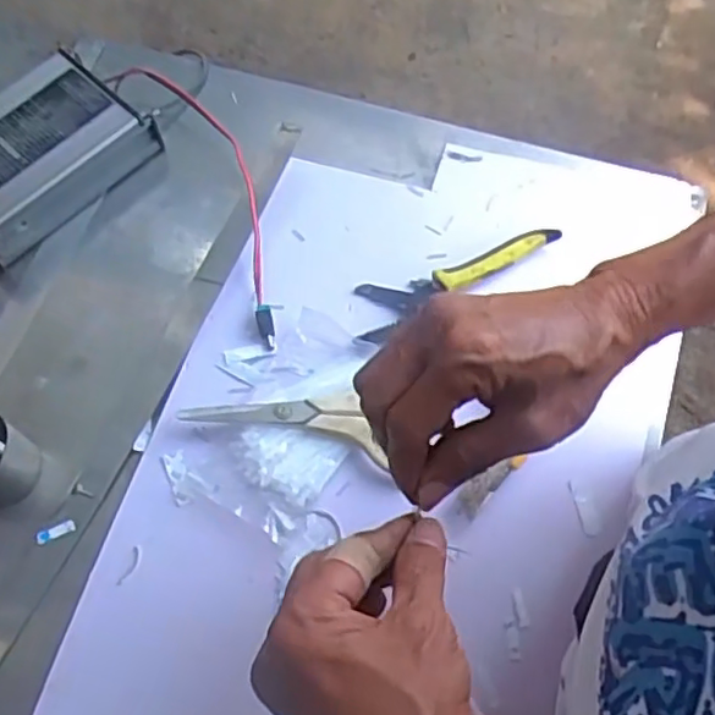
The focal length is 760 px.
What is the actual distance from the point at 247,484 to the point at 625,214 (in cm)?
36.9

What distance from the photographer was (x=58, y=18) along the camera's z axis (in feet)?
6.282

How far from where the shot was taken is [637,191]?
0.622 meters

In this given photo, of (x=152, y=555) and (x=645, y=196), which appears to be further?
(x=645, y=196)

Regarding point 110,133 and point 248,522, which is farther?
point 110,133

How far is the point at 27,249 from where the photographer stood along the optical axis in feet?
2.061

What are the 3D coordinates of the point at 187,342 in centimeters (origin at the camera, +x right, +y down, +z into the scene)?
(-13.1, -1.1, 58.1)

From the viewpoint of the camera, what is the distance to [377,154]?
0.649m

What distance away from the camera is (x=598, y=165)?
24.88 inches

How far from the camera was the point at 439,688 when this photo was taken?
0.277 meters

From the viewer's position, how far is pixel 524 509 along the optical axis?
498mm

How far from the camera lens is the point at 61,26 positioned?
1.898 m

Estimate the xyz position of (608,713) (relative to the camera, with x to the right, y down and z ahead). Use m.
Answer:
(0.105, 0.150, 0.316)

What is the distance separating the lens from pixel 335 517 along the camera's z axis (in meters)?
0.510

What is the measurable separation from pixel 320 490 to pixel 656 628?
0.257 m

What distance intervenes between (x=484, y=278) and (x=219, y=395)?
217 millimetres

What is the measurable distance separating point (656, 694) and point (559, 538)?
0.204 meters

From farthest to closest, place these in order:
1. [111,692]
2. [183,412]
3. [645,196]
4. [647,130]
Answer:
[647,130] → [645,196] → [183,412] → [111,692]

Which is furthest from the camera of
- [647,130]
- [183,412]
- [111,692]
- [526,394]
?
[647,130]

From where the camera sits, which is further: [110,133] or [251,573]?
[110,133]

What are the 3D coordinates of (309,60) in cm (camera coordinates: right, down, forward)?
(-12.0, -74.6, 190.9)

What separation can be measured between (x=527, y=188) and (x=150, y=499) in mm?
379

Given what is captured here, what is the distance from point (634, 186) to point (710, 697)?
0.453 meters
